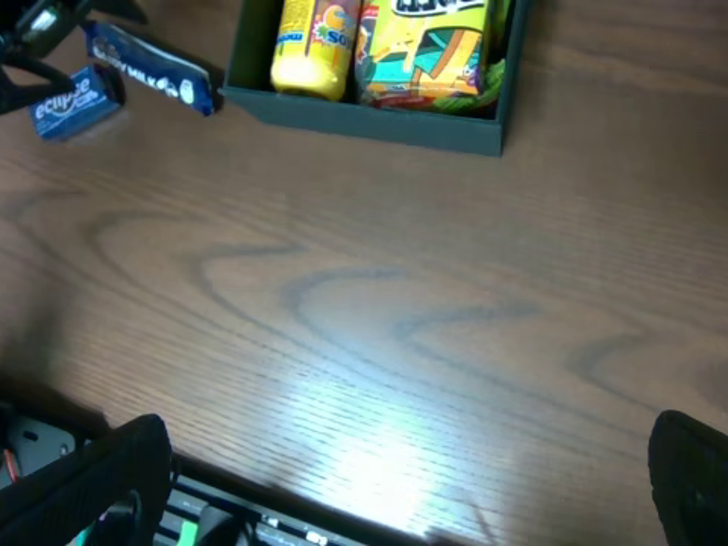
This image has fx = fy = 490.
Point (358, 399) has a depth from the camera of 40 centimetres.
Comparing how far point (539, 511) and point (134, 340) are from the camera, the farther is point (134, 340).
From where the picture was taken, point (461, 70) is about 31 centimetres away.
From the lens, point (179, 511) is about 42 centimetres away.
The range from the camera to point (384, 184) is 40 centimetres.
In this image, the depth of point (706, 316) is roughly 34 centimetres.
